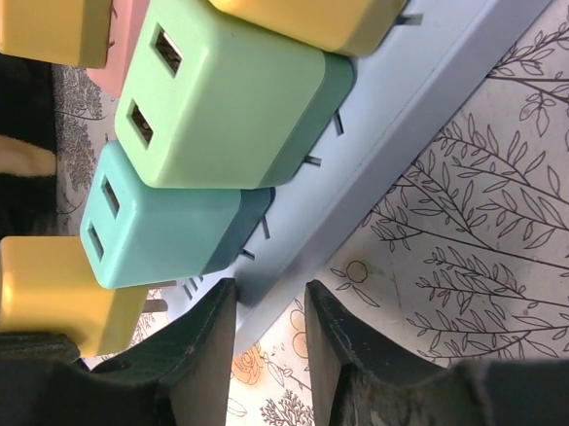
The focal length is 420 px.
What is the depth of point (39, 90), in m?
0.322
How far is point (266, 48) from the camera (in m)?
0.083
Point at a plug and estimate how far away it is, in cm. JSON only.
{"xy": [233, 94], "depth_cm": 8.6}
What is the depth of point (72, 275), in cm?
13.1
